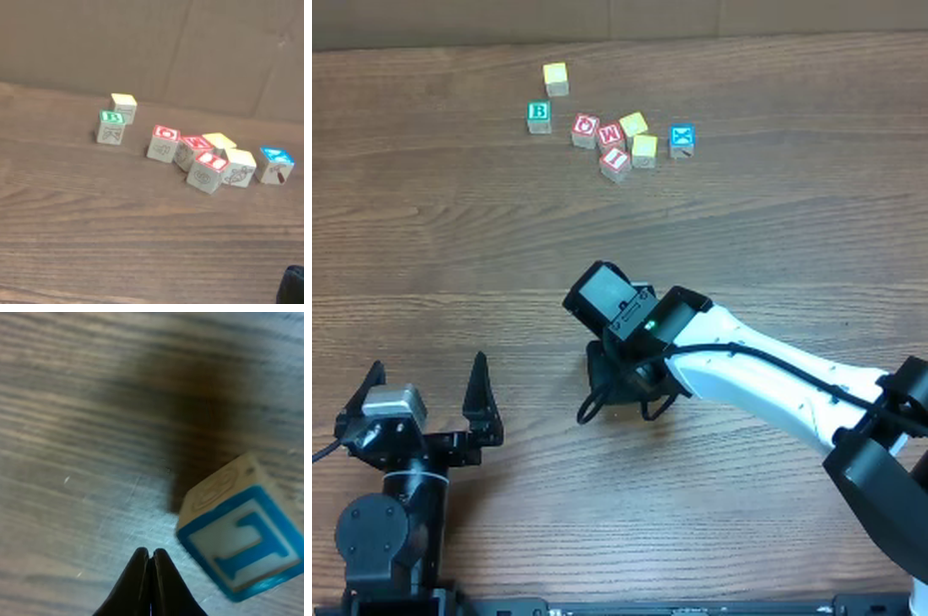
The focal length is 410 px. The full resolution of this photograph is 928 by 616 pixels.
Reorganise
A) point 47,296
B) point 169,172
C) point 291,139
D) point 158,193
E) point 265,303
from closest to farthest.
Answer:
point 47,296 → point 265,303 → point 158,193 → point 169,172 → point 291,139

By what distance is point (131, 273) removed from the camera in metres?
0.331

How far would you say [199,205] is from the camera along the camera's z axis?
0.440 m

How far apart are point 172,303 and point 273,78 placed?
43.9 centimetres

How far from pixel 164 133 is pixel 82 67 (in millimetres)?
188

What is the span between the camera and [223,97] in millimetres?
665

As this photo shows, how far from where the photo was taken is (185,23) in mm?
592

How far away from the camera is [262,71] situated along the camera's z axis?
651mm

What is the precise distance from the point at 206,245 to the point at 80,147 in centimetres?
18.2

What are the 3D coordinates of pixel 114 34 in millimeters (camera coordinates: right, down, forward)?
(-55, -167, 583)

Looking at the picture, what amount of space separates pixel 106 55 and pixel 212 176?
0.250m

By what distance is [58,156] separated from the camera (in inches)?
17.60

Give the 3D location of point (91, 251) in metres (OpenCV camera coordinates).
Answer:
(-0.050, 0.082, 0.338)

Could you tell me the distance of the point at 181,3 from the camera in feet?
1.890

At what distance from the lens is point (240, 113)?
68.3 cm

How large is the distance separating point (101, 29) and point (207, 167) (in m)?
0.256

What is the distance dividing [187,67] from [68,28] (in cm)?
18.3

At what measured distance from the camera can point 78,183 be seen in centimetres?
41.5

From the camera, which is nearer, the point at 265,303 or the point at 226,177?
the point at 265,303

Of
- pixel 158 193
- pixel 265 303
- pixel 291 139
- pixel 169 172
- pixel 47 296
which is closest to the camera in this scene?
pixel 47 296

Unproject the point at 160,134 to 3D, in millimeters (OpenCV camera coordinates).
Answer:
(8, -21, 491)

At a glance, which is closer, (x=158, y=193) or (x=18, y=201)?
(x=18, y=201)

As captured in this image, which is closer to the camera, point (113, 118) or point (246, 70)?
point (113, 118)
